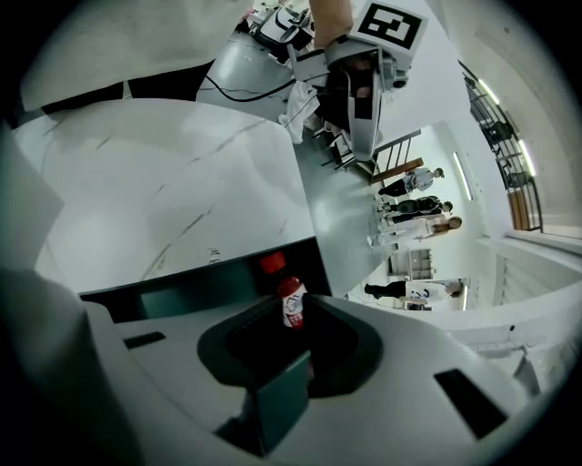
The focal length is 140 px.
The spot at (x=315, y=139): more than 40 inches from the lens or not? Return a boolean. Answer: True
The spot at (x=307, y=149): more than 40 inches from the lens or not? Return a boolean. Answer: True
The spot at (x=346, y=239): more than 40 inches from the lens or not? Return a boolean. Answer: True
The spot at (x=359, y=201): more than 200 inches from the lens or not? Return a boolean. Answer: False
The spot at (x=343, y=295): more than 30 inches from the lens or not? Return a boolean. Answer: True
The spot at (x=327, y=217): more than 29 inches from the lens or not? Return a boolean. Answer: True
